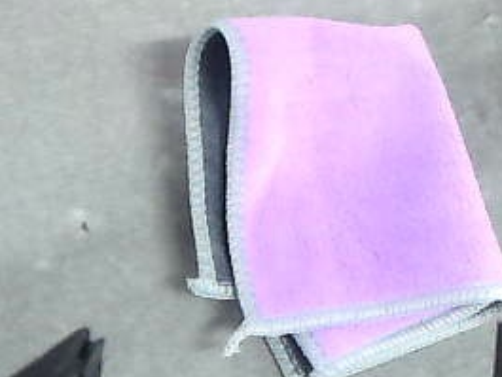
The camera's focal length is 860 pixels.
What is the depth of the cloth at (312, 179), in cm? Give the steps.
Actual span ≈ 14.4 cm
Edge pixels: (257, 18), (377, 365)
Span in the image = √((377 − 257)² + (365 − 18)²) = 367 px
Distance from the camera = focal length × actual span ÷ span in the image = 860 × 14.4 ÷ 367 = 33.7 cm
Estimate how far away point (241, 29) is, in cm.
32.7
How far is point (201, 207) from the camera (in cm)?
32.7
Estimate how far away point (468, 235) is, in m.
0.352
